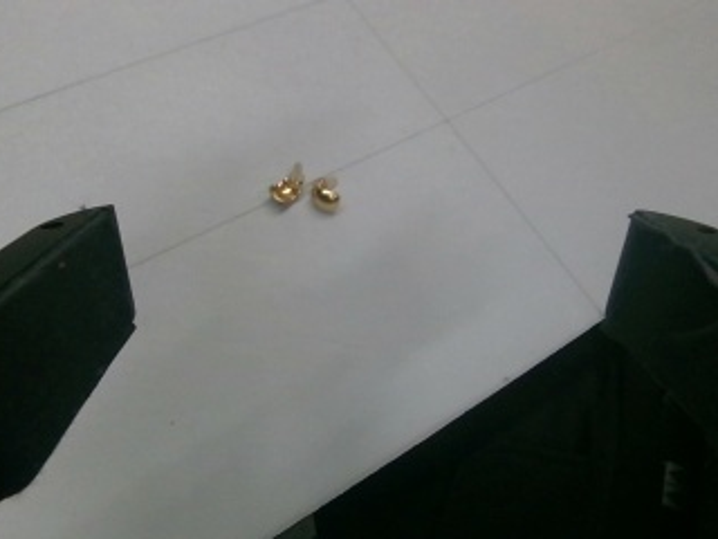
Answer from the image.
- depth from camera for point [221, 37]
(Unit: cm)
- Approximately 22.6 cm
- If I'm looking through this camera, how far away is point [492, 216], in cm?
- Approximately 20.5 cm
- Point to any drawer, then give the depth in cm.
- No drawer visible
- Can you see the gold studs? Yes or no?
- Yes
